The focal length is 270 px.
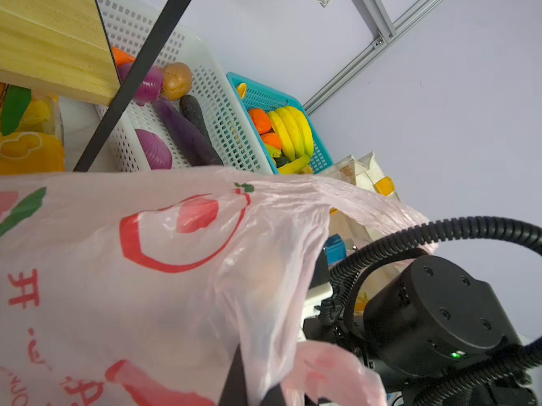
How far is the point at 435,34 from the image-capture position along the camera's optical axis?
731 millimetres

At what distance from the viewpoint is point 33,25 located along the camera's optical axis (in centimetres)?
18.9

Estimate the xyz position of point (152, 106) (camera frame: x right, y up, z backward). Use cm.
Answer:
(-22.0, 16.6, -48.9)

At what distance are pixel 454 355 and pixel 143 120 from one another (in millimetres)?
494

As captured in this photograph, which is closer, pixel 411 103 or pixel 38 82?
pixel 38 82

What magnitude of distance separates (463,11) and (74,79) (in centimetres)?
86.9

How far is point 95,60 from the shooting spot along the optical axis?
0.716 ft

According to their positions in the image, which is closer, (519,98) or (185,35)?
(185,35)

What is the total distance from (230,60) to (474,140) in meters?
0.616

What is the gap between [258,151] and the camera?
1.675ft

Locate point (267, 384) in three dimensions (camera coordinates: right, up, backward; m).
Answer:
(-0.001, -0.045, -0.071)

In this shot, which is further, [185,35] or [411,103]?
[411,103]

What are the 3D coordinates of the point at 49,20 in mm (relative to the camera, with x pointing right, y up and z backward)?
(-173, 133, -202)

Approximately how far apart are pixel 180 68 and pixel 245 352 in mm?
540

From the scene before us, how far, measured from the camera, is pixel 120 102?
21.5 centimetres

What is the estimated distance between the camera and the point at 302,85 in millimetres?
843

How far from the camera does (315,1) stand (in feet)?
1.996

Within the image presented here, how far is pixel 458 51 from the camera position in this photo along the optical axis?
0.707m

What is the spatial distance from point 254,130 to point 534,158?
2.017 feet

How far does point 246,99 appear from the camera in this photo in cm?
66.4

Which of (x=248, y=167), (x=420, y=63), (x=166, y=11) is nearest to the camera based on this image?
(x=166, y=11)

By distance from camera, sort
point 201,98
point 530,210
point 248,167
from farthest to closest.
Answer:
point 530,210 → point 201,98 → point 248,167

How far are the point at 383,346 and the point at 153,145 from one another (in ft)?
1.127
